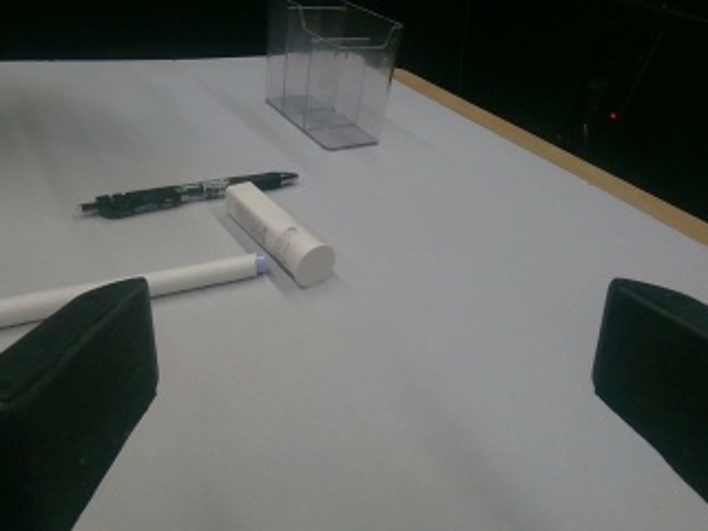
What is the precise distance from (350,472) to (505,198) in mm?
281

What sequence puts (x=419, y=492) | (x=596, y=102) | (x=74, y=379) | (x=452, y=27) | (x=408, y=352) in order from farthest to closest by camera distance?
(x=596, y=102), (x=452, y=27), (x=408, y=352), (x=419, y=492), (x=74, y=379)

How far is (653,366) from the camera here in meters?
0.080

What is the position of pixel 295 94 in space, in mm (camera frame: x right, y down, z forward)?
(-53, -155, 431)

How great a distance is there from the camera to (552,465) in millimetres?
205

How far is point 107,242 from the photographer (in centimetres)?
26.8

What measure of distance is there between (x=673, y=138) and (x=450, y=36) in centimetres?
86.7

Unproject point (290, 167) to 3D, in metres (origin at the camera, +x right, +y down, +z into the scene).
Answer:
(-0.051, -0.079, 0.382)

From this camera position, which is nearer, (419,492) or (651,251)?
(419,492)

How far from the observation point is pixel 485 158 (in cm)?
45.9

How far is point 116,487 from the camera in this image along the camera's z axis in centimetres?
16.3

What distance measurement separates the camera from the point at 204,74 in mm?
520

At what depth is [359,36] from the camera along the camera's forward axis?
16.65 inches

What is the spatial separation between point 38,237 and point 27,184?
2.46 inches

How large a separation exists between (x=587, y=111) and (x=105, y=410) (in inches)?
80.84

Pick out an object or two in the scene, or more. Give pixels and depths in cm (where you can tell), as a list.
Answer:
- organizer (330, 71): 38.6 cm
- stick (43, 306)

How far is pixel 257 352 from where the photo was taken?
22.4 centimetres

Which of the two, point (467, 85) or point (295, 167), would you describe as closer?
point (295, 167)
